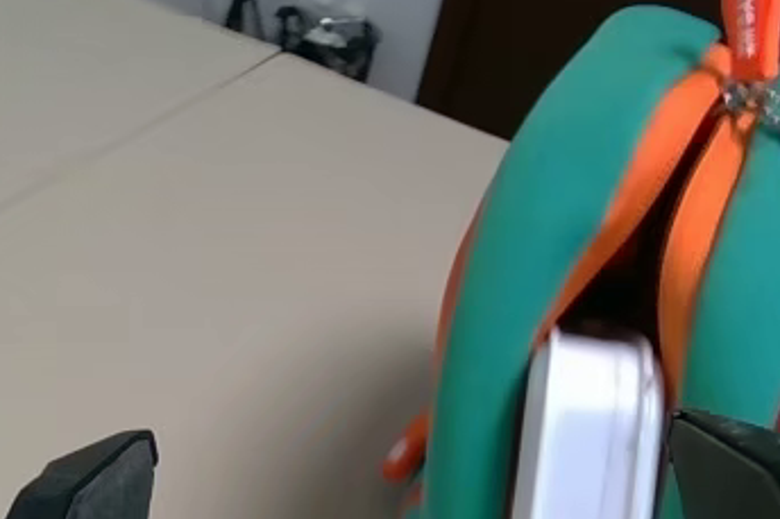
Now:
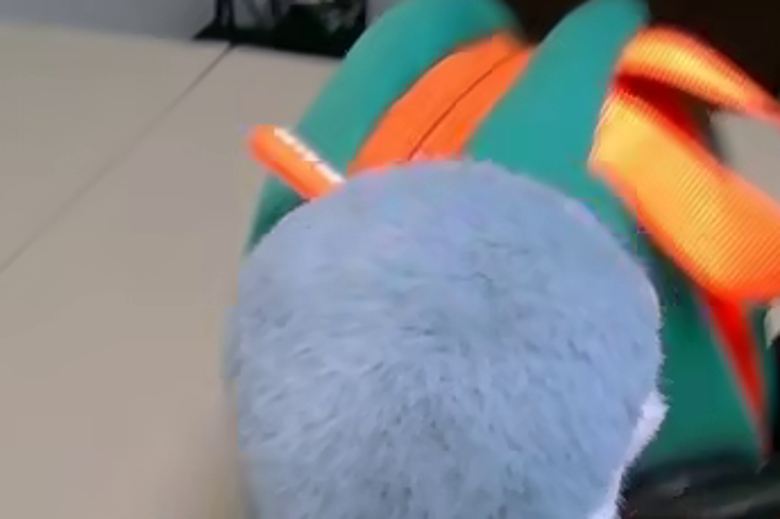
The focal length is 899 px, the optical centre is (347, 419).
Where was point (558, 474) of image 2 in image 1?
out of view
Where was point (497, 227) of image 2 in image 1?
moved
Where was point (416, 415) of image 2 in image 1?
moved
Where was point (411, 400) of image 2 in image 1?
moved
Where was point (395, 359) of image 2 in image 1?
moved
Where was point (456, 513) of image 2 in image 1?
out of view
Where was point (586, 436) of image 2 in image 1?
moved
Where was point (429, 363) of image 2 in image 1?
out of view
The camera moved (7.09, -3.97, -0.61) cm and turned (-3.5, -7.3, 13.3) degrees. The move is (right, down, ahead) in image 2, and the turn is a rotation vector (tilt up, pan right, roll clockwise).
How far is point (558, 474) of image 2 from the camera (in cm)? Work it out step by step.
In image 1: out of view, so can't triangulate
Depth ≈ 8.2 cm
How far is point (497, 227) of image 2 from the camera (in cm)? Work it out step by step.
In image 1: it moved, so can't triangulate
Depth ≈ 9.3 cm
